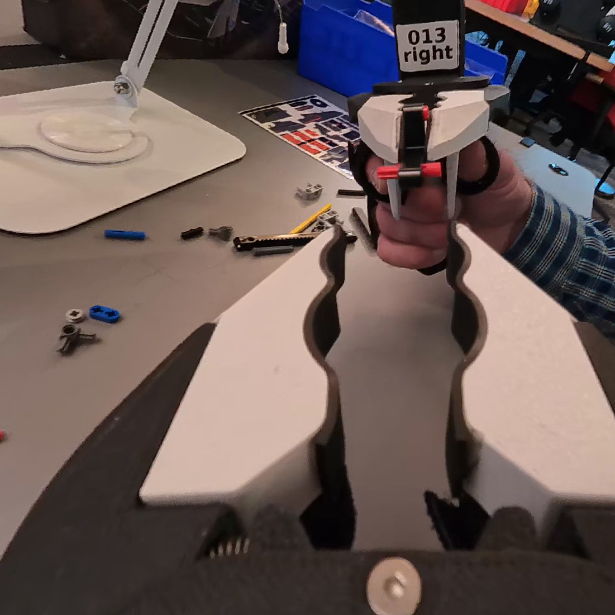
How far is it from the grey table at (6, 320) over to the grey connector at (75, 338)? [m] Round it. 0.04 m
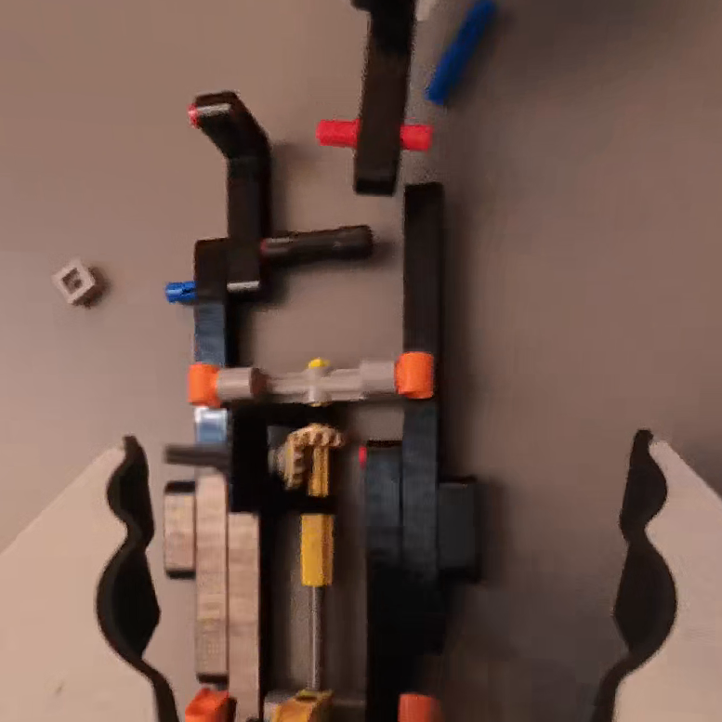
How far is it from the surface at (320, 305) over to the long black lego chassis at (316, 548)? [m] Round it. 0.06 m
